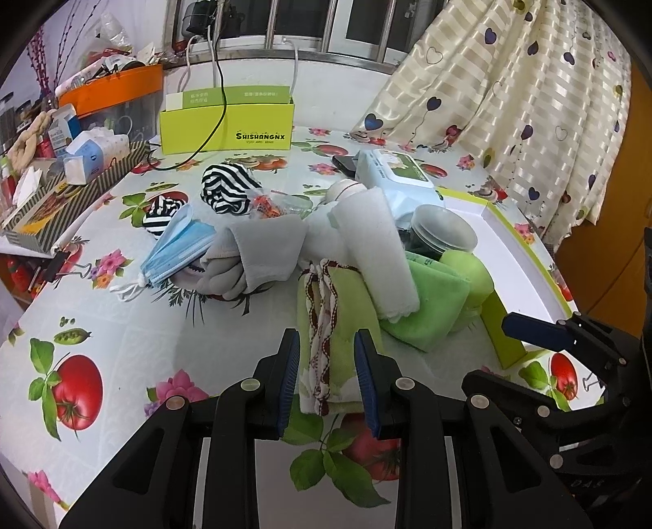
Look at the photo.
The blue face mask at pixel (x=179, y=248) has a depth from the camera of 7.6 inches.
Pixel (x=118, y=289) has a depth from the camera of 7.0 inches.
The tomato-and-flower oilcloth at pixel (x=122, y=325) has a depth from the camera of 6.1 inches.
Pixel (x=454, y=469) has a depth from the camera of 4.6 inches.
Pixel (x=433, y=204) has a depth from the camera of 10.2 inches.
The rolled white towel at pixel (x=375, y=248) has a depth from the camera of 7.1 inches.
